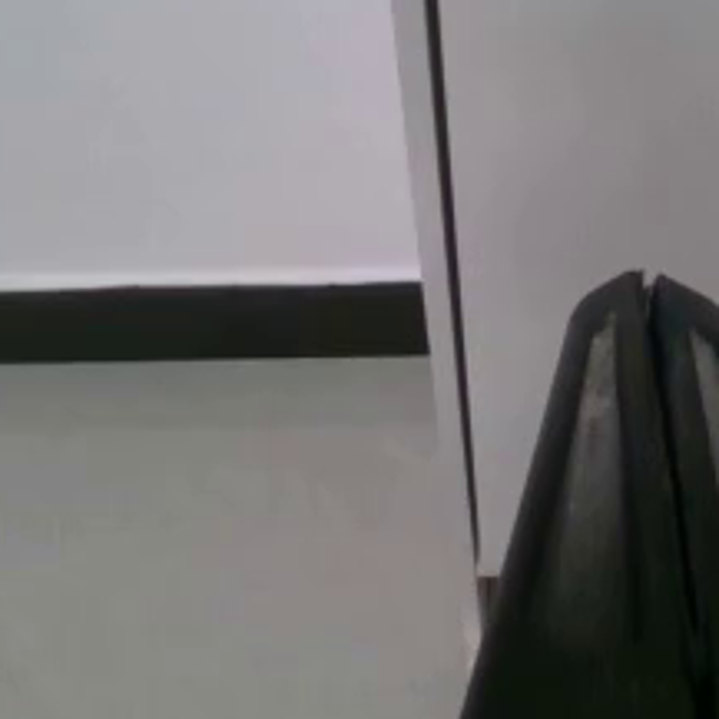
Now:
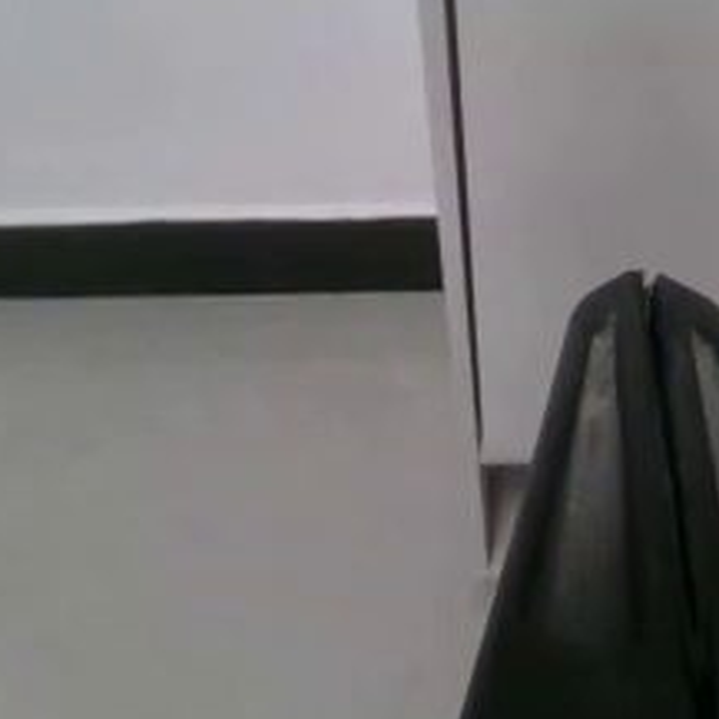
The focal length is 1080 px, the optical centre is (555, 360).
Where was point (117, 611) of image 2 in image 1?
[83, 717]
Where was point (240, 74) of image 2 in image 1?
[219, 137]
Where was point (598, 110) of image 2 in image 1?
[605, 234]
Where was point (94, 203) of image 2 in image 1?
[66, 267]
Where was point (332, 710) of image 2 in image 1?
out of view
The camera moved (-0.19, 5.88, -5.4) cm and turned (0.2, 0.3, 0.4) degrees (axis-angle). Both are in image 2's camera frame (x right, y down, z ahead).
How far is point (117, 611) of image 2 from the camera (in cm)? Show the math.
Same point in image 1: (83, 717)
Lens distortion: small
Without the rotation = (83, 717) rotated by (-0.2, -0.3, -0.4) degrees = (78, 725)
Shift in y = 725 − 611 = 114 px
Pixels from centre = 725 − 360 = 365 px
Depth = (focal length × move down − pixels from centre × move ahead) ÷ shift = (1080 × 5.88 − 365 × (-5.4)) ÷ 114 = (6350.4 − (-1971)) ÷ 114 = 8321.4 ÷ 114 = 73.0 cm
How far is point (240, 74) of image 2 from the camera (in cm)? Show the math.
Same point in image 1: (219, 137)
Lens distortion: small
Without the rotation = (219, 137) rotated by (-0.2, -0.3, -0.4) degrees = (211, 143)
Shift in y = 143 − 74 = 69 px
Pixels from centre = 143 − 360 = -217 px
Depth = (focal length × move down − pixels from centre × move ahead) ÷ shift = (1080 × 5.88 − (-217) × (-5.4)) ÷ 69 = (6350.4 − 1171.8) ÷ 69 = 5178.6 ÷ 69 = 75.1 cm
